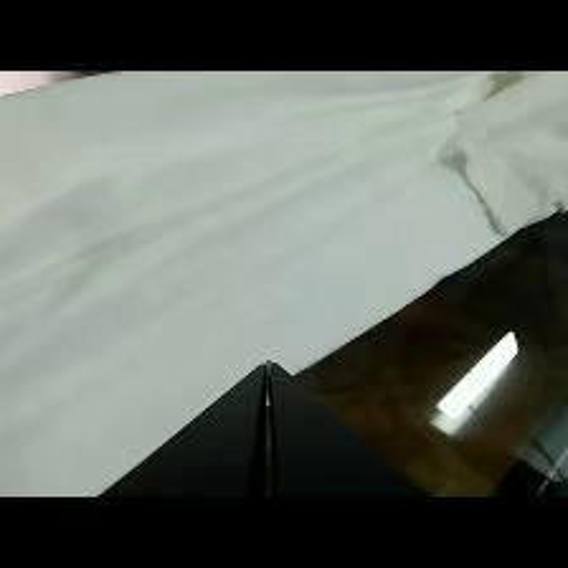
### Estimate the camera's range to pixel <247, 351>. Measure in inches.
15.1 inches.

### Pixel <518, 371> is how far from the camera? Measure in inches.
23.3 inches.

### Kindly provide the distance between pixel <125, 417> and pixel <518, 371>. Measure in inches.
16.3 inches.

### Compare the depth of pixel <125, 417> and pixel <493, 356>; which is closer to the camera?
Pixel <125, 417>.

